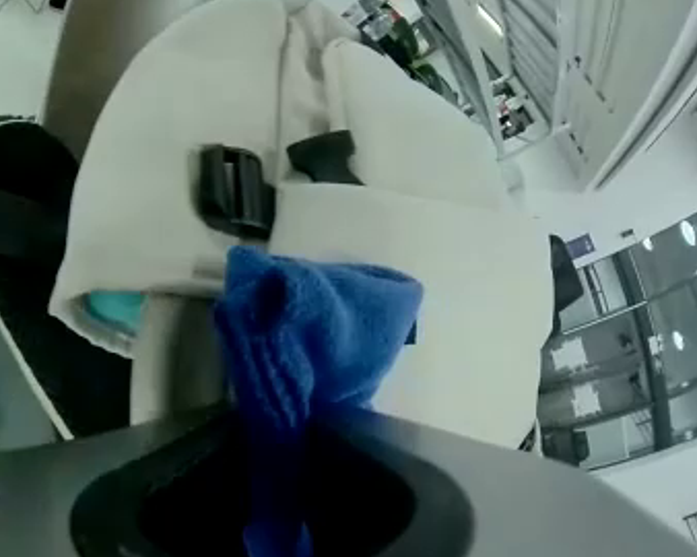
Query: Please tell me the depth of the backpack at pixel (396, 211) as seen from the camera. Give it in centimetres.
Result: 13.3 centimetres, roughly.
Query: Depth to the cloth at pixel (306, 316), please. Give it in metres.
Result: That's 0.087 metres.
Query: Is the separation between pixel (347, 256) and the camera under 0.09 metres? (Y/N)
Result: N
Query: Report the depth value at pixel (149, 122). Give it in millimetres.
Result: The depth is 87 millimetres.
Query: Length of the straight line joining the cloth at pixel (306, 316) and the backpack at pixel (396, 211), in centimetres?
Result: Estimated: 6.8 centimetres.
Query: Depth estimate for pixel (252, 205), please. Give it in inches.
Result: The depth is 4.2 inches.
